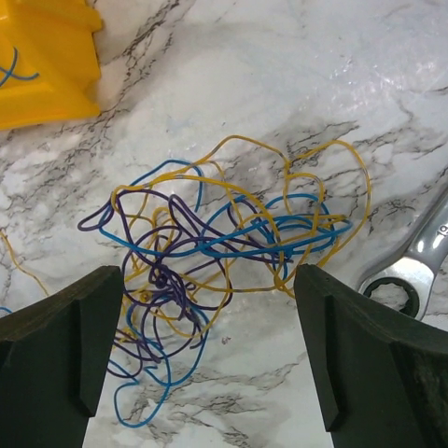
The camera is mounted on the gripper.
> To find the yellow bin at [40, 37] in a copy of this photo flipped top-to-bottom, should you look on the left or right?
left
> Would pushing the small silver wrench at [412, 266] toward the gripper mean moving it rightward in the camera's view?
no
